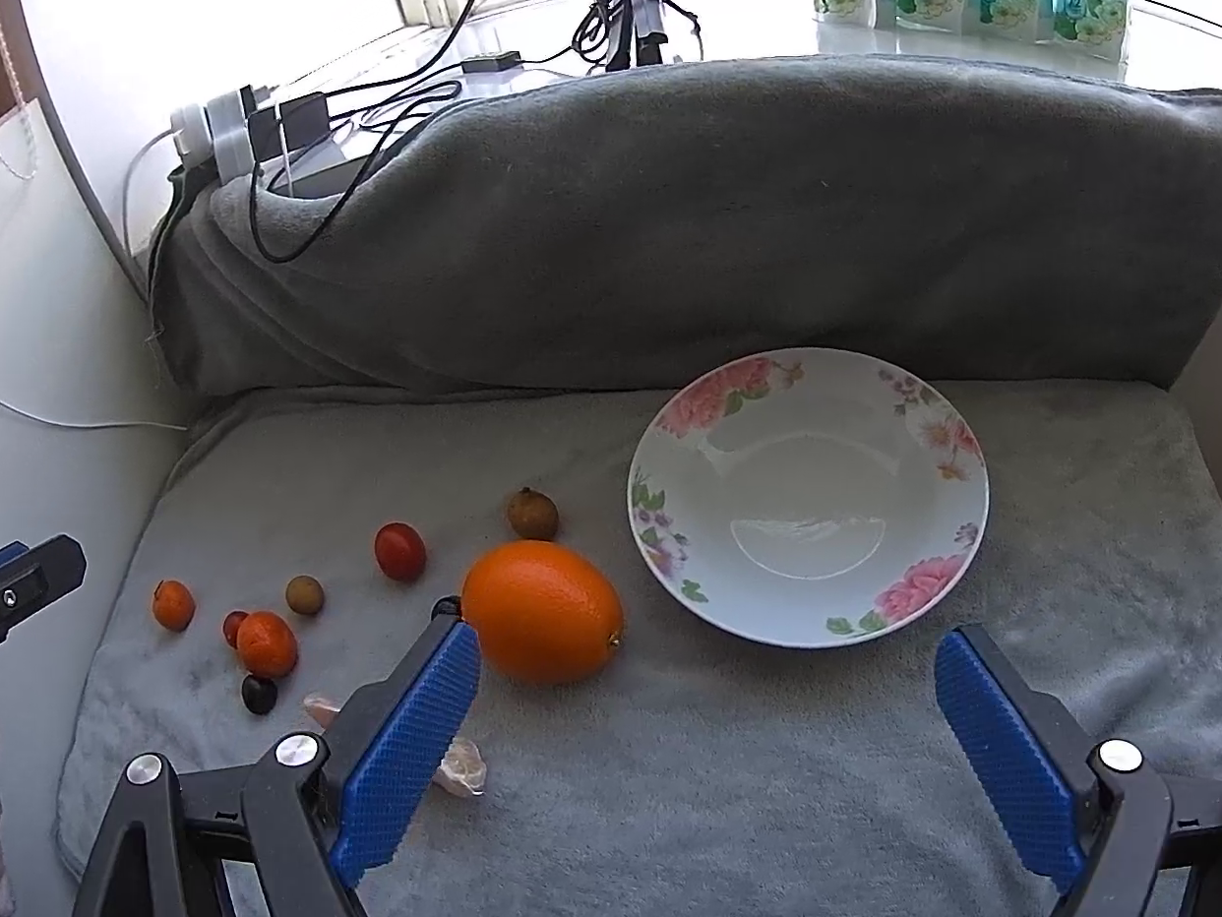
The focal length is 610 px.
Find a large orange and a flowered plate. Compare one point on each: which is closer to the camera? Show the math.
Large orange: pixel (542, 613), depth ~ 24.0 cm
Flowered plate: pixel (810, 493), depth ~ 32.1 cm
Compare the depths: 24.0 < 32.1
Answer: large orange
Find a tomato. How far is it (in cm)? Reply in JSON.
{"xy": [400, 551], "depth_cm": 30.8}
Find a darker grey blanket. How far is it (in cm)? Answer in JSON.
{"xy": [942, 217], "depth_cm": 27.7}
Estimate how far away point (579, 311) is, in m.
0.341
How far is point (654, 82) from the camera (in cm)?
25.0
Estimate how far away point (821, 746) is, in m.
0.238
